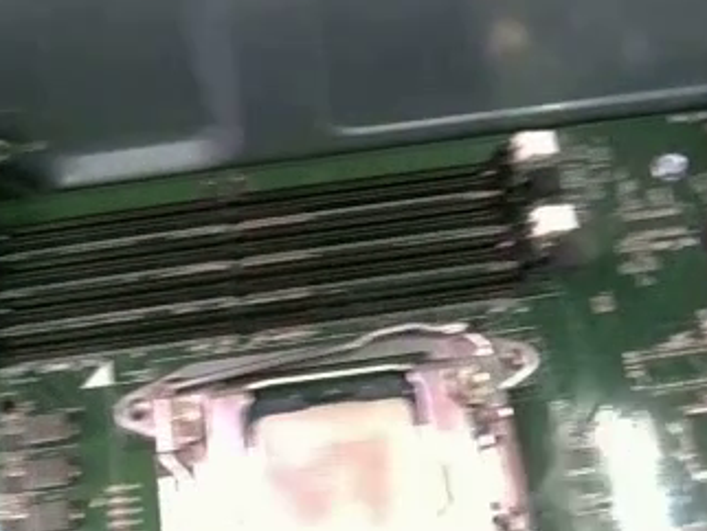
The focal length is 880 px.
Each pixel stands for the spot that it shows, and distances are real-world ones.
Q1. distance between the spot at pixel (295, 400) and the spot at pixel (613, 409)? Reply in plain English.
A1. The estimated distance from the spot at pixel (613, 409) to the spot at pixel (295, 400) is 7.8 cm.

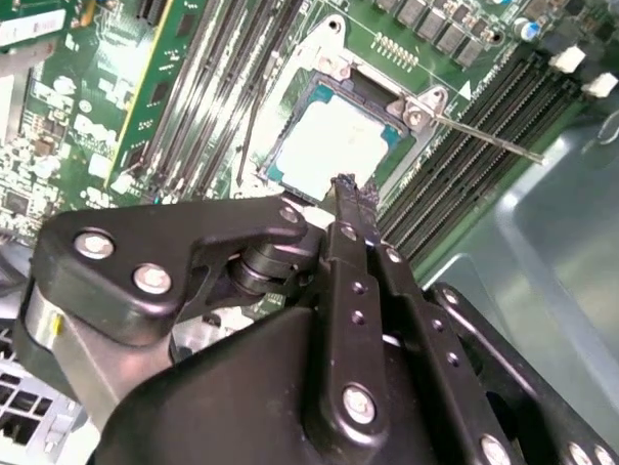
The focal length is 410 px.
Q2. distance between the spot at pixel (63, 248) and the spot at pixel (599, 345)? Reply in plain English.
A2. The estimated distance from the spot at pixel (599, 345) to the spot at pixel (63, 248) is 16.3 cm.

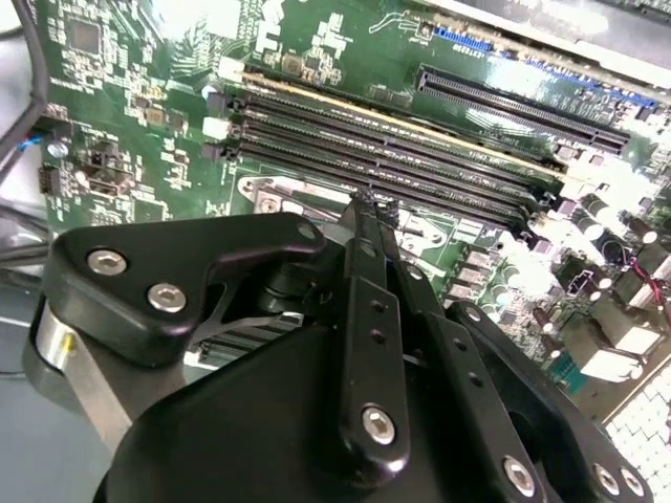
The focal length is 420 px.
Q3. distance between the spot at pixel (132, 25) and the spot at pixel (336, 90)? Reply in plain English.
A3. The estimated distance from the spot at pixel (336, 90) to the spot at pixel (132, 25) is 8.3 cm.

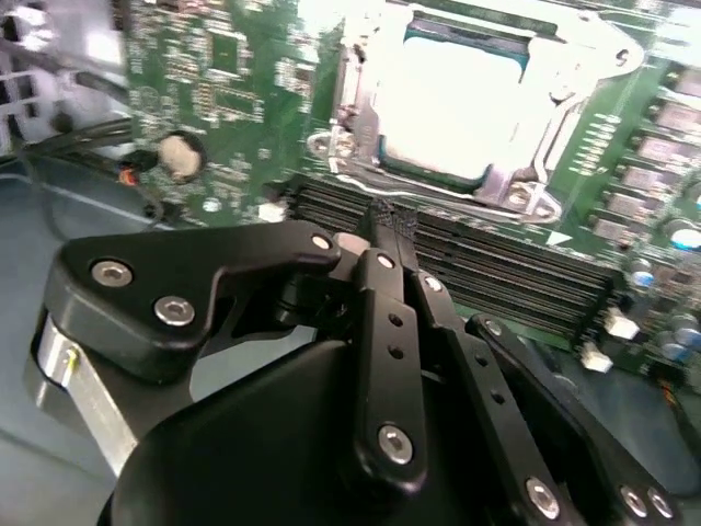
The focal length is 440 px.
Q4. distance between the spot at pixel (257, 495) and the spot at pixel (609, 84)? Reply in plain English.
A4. The estimated distance from the spot at pixel (609, 84) to the spot at pixel (257, 495) is 15.3 cm.

